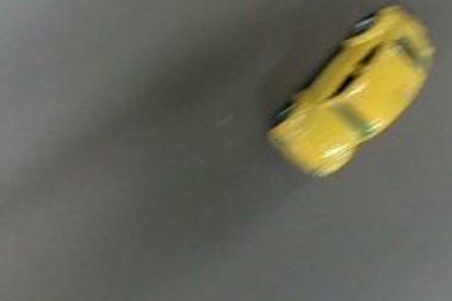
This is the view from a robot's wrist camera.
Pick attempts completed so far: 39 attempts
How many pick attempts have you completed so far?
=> 39 attempts
What width must the gripper clear to close on the yellow beetle car @ [353, 91] (inches)? Reply in plain English.
=> The breadth of the yellow beetle car @ [353, 91] is about 2.0 inches.
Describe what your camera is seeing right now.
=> I see a yellow toy car with dark windows and dark wheels, tilted diagonally near the upper right. It is on a plain grey surface with a soft, darker shadow stretching across it. The picture is a bit blurry, and nothing else is in view.
From the image, estimate how long the yellow beetle car @ [353, 91] really is. Report lengths in inches. Reply in plain English.
=> The overall length of the yellow beetle car @ [353, 91] works out to 4.4 inches.
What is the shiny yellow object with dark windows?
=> A toy car
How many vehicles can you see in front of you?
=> Just one
